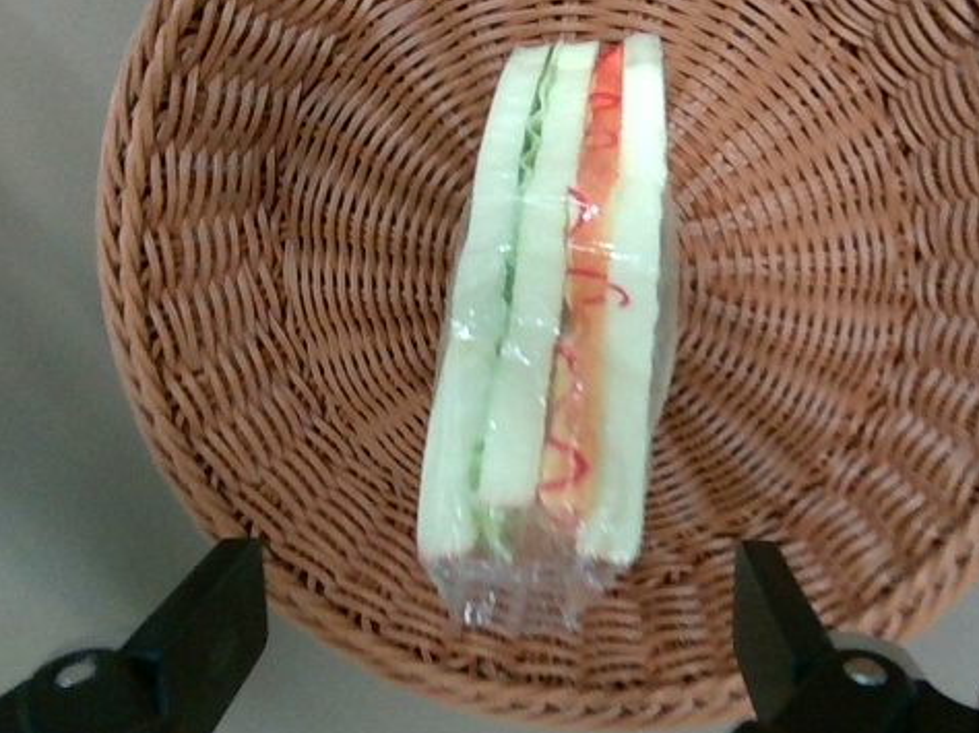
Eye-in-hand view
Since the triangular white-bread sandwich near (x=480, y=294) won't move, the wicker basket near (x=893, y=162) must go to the left in the image to meet it.
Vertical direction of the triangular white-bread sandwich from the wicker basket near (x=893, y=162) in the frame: down
